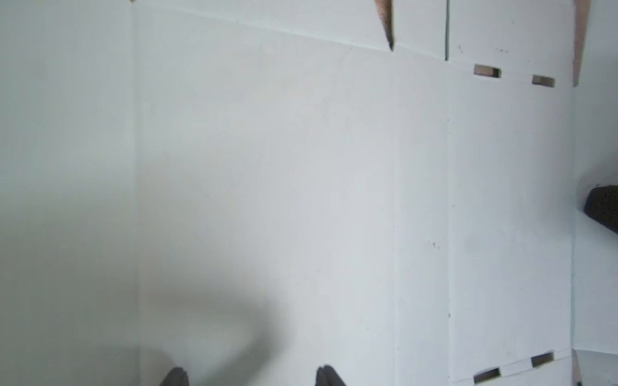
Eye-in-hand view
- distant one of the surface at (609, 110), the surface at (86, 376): the surface at (609, 110)
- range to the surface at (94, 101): 0.080m
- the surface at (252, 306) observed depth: 0.106m
